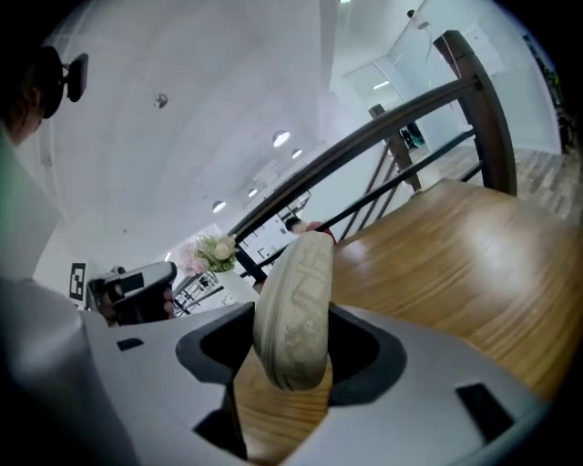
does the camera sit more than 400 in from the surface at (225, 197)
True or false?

False.

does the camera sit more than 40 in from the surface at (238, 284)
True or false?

False.

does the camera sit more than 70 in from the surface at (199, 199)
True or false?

True.

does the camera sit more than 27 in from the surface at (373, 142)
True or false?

False.

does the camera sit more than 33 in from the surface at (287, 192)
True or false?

False.

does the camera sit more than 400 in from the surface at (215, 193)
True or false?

False.

